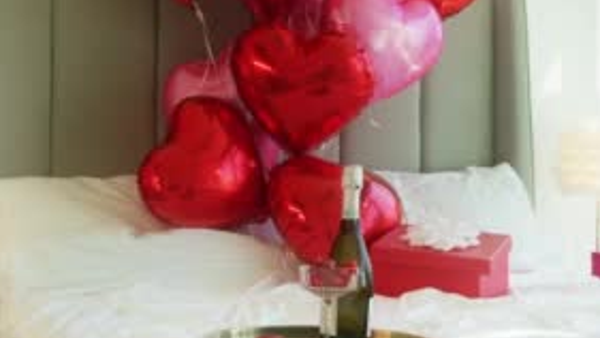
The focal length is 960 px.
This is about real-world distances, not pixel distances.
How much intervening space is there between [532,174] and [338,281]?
5.44ft

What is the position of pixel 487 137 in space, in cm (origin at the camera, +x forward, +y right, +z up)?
(293, 58, 10)

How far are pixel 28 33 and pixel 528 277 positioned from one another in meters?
1.35

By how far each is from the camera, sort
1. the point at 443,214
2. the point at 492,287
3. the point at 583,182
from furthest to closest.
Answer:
the point at 583,182, the point at 443,214, the point at 492,287

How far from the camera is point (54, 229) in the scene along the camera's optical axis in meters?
2.13

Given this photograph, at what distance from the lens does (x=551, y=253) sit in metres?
2.61

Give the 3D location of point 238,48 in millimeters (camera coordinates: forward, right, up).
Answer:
(2191, -137, 270)

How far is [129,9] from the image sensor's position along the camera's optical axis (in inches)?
98.7

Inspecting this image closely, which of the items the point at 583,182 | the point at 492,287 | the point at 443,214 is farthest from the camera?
the point at 583,182

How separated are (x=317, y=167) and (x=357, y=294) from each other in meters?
0.67

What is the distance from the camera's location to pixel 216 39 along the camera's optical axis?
257cm

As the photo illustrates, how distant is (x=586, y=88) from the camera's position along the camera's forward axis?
133 inches

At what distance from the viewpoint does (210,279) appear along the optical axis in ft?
6.89

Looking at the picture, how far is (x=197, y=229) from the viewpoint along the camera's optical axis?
221 centimetres

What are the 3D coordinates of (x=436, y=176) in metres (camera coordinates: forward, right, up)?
(2.64, 0.38, -0.02)

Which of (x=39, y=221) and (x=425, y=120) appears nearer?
(x=39, y=221)

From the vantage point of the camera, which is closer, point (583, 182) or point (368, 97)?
point (368, 97)

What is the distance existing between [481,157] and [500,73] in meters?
0.26

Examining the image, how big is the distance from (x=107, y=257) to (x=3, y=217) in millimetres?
266

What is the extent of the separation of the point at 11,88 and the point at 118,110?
10.0 inches

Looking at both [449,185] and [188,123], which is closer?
[188,123]

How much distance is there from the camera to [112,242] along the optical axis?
6.92ft

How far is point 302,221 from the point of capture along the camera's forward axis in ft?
6.94
